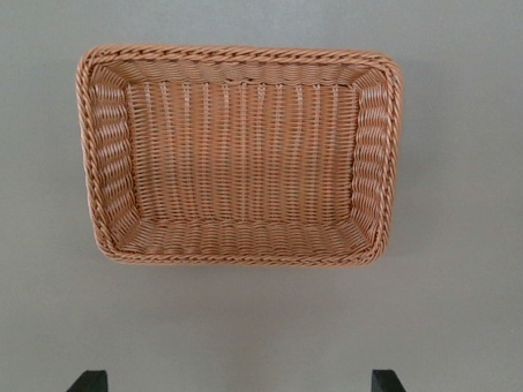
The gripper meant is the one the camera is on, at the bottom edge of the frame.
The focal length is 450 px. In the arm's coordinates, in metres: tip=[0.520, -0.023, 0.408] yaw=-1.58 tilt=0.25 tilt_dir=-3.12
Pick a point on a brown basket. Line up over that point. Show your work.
Brown basket: pixel (233, 155)
Spot straight below the gripper: (256, 151)
Gap right in the image ≈ -0.027 m
Gap up in the image ≈ -0.003 m
Image right, in the arm's axes = (cos(yaw), sin(yaw)) = (cos(-1.58), sin(-1.58)) = (-0.009, -1.000)
Image up, in the arm's axes = (-sin(yaw), cos(yaw)) = (1.000, -0.009)
Move = gap right × image right + gap up × image up = -0.027 × (-0.009, -1.000) + (-0.003) × (1.000, -0.009) = (-0.003, 0.027) m
Target = tip + move = (0.520, -0.023) + (-0.003, 0.027) = (0.517, 0.004) m
Length of the move = √((-0.003)² + 0.027²) = 0.027 m
Lined up to begin with (within 0.02 m)? 0.027 ≥ 0.02, so no
